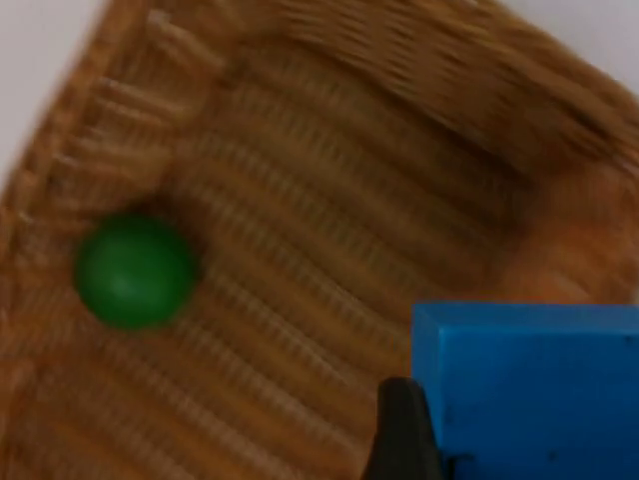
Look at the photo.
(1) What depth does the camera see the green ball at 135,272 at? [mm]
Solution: 213 mm
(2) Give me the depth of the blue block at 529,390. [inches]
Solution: 4.0 in
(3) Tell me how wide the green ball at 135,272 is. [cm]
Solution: 4.1 cm
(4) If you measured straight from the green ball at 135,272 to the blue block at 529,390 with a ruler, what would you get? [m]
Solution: 0.150 m
